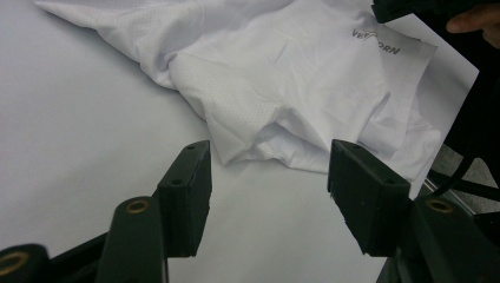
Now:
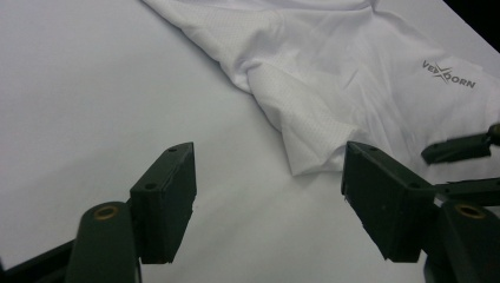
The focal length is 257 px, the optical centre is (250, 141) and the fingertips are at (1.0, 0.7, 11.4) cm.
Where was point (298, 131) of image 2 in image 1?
[221, 118]
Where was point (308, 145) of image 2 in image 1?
[232, 131]
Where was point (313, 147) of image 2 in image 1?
[236, 133]
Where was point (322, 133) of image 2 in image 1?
[244, 117]
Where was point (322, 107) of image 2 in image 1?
[245, 89]
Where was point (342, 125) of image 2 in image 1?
[265, 105]
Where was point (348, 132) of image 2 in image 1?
[271, 111]
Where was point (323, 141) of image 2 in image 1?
[246, 125]
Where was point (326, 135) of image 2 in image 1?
[248, 118]
